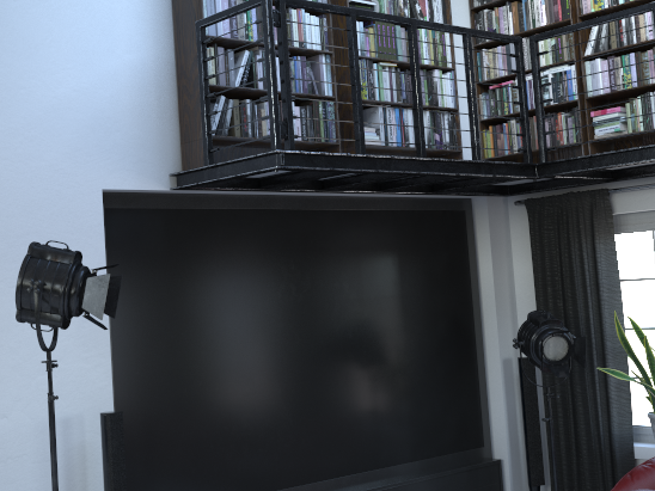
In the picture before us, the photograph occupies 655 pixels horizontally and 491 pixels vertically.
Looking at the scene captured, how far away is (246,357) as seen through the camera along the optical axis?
6546 millimetres

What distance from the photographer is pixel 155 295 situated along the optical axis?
6.11 metres

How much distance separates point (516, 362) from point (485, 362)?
242 mm

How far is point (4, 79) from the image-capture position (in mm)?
5404

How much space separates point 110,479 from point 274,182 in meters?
2.04

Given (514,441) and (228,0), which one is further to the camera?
(514,441)

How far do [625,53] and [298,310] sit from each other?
9.40 feet

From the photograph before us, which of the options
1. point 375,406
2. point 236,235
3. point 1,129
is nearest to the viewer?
point 1,129

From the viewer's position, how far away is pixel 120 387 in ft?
19.3

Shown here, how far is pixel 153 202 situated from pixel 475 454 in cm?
329

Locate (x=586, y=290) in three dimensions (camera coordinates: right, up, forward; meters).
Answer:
(1.81, -0.32, 7.72)

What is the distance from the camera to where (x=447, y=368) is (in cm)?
784

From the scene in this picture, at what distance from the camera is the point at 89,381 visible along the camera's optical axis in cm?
563

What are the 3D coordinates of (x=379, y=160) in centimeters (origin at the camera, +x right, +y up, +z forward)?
(29, 48, 599)

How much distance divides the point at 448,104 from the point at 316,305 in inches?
67.8

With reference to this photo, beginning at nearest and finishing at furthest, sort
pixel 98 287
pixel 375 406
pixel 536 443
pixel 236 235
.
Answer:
1. pixel 98 287
2. pixel 236 235
3. pixel 375 406
4. pixel 536 443

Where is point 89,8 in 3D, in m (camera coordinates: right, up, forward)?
(-1.33, 1.33, 5.81)

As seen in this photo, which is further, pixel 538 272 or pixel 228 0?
pixel 538 272

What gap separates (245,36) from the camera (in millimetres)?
6242

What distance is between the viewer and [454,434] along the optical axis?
7.83 m

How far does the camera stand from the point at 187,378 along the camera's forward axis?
6.22 m

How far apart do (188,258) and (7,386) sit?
4.71 ft

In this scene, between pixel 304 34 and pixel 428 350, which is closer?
pixel 304 34
